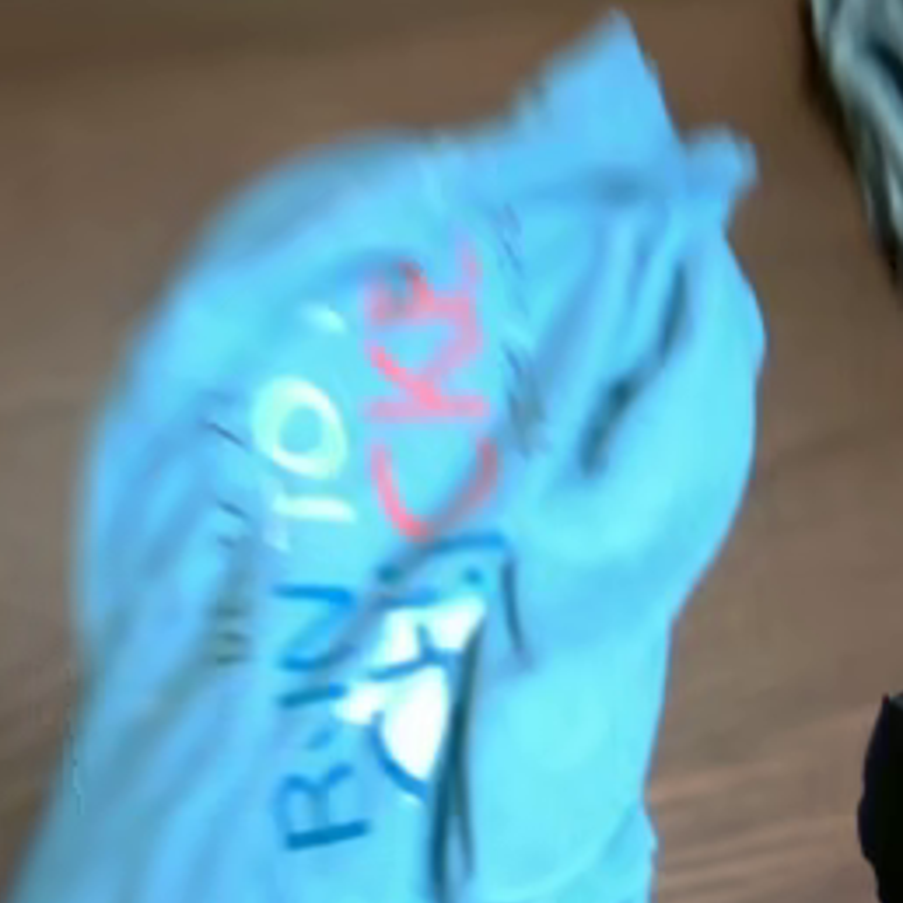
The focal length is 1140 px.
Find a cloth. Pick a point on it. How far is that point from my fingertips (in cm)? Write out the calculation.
Where the fingertips would meet: at (322, 733), depth ≈ 9.5 cm
Cloth: at (418, 460), depth ≈ 47.2 cm
Ahead = object depth − fingertip depth = 47.2 − 9.5 = 37.7 cm
Right of the fingertips ≈ 3.6 cm
Down from the fingertips ≈ 2.0 cm
Total distance = √(ahead² + right² + down²) = √(37.7² + 3.6² + 2.0²) = 37.9 cm
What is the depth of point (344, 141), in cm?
55.2
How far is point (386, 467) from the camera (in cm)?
46.9
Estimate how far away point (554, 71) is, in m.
0.583
